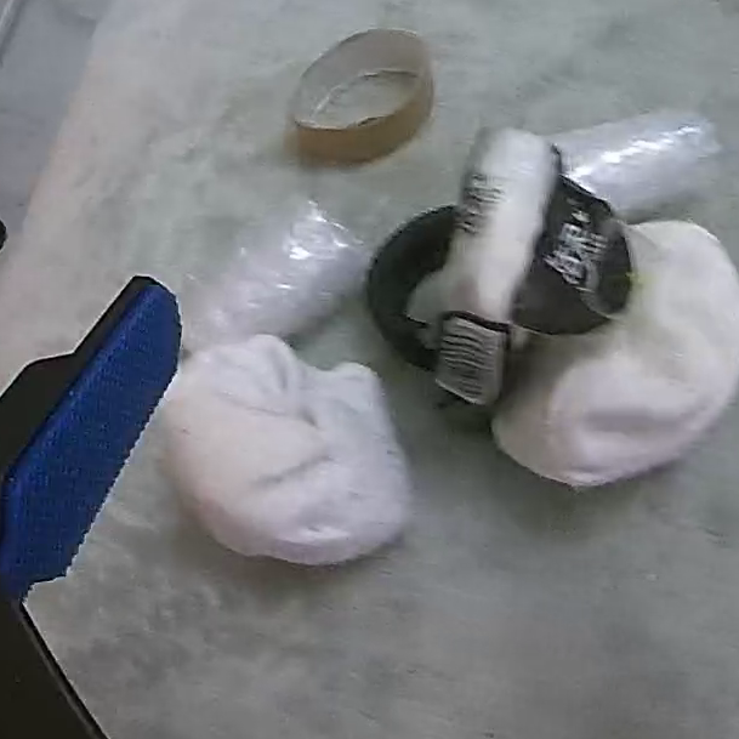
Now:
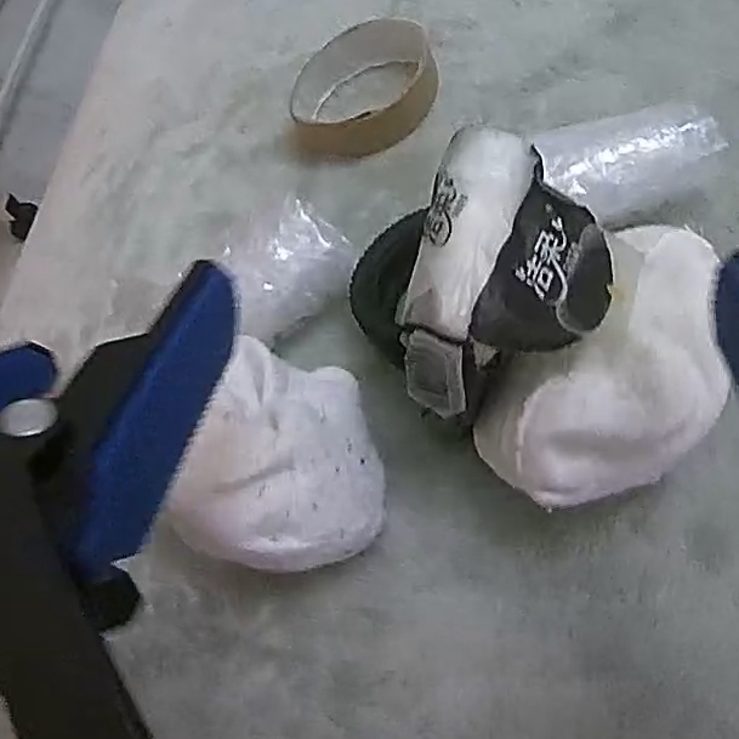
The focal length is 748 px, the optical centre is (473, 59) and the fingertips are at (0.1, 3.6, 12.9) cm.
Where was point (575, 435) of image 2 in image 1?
[606, 413]
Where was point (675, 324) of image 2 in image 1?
[692, 309]
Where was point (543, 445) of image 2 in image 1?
[575, 425]
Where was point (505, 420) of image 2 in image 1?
[531, 405]
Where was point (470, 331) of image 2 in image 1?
[511, 316]
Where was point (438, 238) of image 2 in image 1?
[474, 230]
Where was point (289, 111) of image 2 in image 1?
[289, 118]
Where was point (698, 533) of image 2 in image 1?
[713, 511]
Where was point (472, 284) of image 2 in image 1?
[511, 272]
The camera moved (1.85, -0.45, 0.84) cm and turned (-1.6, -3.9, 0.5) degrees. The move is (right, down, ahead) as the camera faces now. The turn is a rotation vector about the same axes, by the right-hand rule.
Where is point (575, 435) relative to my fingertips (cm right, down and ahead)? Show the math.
Same point in image 1: (606, 413)
Lens distortion: large, but it mostly cancels out here
With the camera's turn undone = (606, 413) rotated by (1.6, 3.9, -0.5) degrees = (660, 391)
Parallax in x = 660 - 575 = 85 px
Pixels from centre = 660 - 473 = 187 px
Depth = (focal length * move right - pixels from centre * move ahead) / parallax = (748 * 1.85 - 187 * 0.84) / 85 = (1383.8 - 157.08) / 85 = 1226.72 / 85 = 14.4 cm
Right of the camera: about 2.2 cm
Down from the camera: about 8.0 cm
From the fingertips = (right, down, depth) - fingertips = (2.2, 8.0, 14.4) - (0.1, 3.6, 12.9) = (2.1, 4.4, 1.5) cm
Between the fingers? no
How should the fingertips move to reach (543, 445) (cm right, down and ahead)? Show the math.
Same point in image 1: (575, 425)
Lens distortion: large, but it mostly cancels out here
With the camera's turn undone = (575, 425) rotated by (1.6, 3.9, -0.5) degrees = (629, 402)
Parallax in x = 629 - 543 = 86 px
Pixels from centre = 629 - 473 = 156 px
Depth = (focal length * move right - pixels from centre * move ahead) / parallax = (748 * 1.85 - 156 * 0.84) / 86 = (1383.8 - 131.04) / 86 = 1252.76 / 86 = 14.6 cm
Right of the camera: about 1.5 cm
Down from the camera: about 8.4 cm
From the fingertips = (right, down, depth) - fingertips = (1.5, 8.4, 14.6) - (0.1, 3.6, 12.9) = (1.4, 4.8, 1.7) cm
Between the fingers? no
